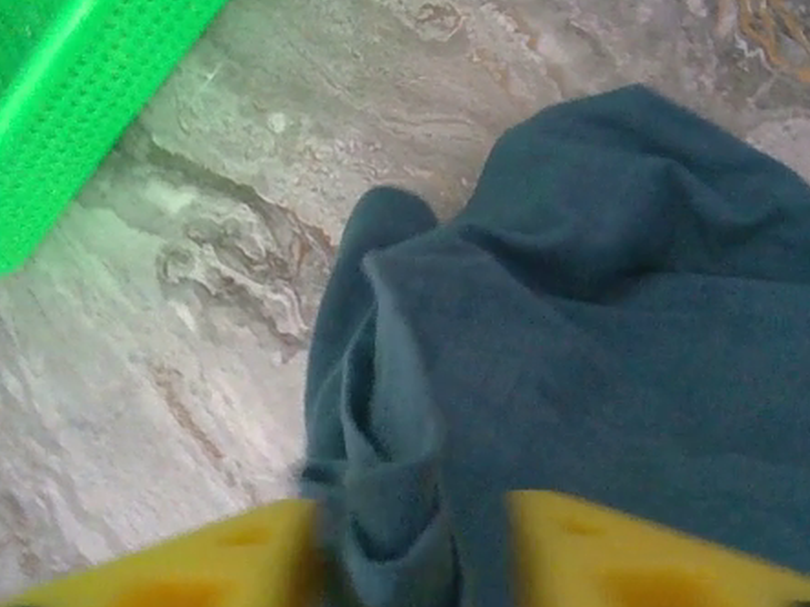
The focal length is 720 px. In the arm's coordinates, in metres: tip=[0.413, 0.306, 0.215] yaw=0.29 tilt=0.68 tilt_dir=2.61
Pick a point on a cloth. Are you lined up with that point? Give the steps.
Cloth: pixel (646, 330)
Going straight down, the gripper lands at: (626, 391)
Error right in the picture ≈ 0.003 m
Error up in the picture ≈ 0.017 m
Picture right, in the arm's axes = (cos(yaw), sin(yaw)) = (cos(0.29), sin(0.29)) = (0.958, 0.286)
Picture up, in the arm's axes = (-sin(yaw), cos(yaw)) = (-0.286, 0.958)
Move = error right × picture right + error up × picture up = 0.003 × (0.958, 0.286) + 0.017 × (-0.286, 0.958) = (-0.002, 0.017) m
Target = tip + move = (0.413, 0.306) + (-0.002, 0.017) = (0.411, 0.323) m
Length of the move = √((-0.002)² + 0.017²) = 0.017 m
Lined up (within 0.02 m)? 0.017 < 0.02, so yes
